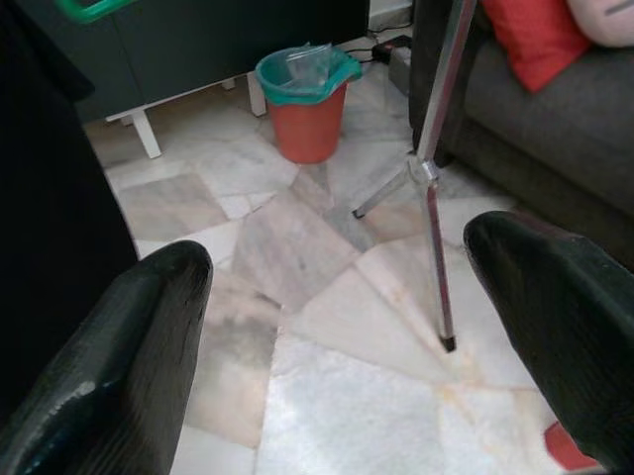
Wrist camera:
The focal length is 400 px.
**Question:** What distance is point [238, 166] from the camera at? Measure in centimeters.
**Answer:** The estimated depth of point [238, 166] from the camera is 121.2 centimeters.

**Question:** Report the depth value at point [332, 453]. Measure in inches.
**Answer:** Along the camera's viewing axis, point [332, 453] is 27.2 inches out.

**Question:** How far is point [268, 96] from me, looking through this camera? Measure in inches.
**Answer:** Measured from the camera, point [268, 96] is 41.2 inches away.

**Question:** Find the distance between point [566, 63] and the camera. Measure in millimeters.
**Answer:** From the lens, point [566, 63] is about 740 millimeters away.

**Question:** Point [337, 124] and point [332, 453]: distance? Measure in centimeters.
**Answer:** The vector from point [337, 124] to point [332, 453] has a length of 83.6 centimeters.

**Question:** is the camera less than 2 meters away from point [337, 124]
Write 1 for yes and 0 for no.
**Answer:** 1

